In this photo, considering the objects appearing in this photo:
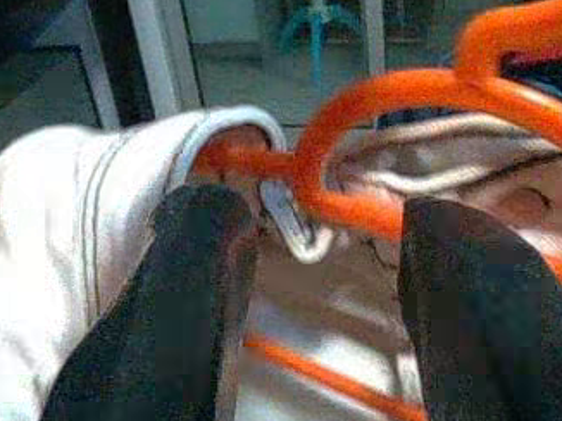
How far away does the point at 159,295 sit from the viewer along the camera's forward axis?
2.82 inches

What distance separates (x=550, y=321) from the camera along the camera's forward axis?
70 millimetres

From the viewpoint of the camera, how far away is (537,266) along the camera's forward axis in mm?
78

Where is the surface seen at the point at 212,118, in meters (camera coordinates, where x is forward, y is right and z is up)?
(0.147, -0.014, 0.019)

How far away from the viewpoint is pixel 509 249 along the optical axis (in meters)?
0.081

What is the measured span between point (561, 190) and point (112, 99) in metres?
1.227

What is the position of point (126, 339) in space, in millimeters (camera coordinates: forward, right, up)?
(68, -15, -12)

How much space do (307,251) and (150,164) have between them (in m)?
0.038

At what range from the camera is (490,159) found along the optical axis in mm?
131

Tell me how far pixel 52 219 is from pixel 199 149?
0.141 ft

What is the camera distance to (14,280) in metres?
0.173

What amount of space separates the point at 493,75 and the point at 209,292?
2.54 inches

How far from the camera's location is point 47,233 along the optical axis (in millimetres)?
165

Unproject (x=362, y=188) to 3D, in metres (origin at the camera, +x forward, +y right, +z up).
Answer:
(0.144, 0.017, 0.005)

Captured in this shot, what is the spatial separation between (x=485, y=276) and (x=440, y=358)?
0.53 inches

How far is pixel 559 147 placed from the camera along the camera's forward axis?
11.2 centimetres

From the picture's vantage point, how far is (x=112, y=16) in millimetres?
1193
